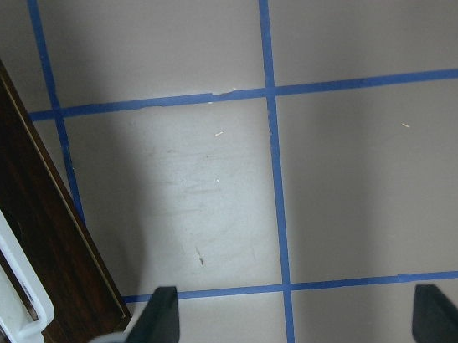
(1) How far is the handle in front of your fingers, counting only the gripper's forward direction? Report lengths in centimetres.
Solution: About 13.5cm along the axis.
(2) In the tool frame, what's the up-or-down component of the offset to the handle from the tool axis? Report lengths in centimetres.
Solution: The handle is 9.9cm down.
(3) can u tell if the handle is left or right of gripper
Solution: My answer: left.
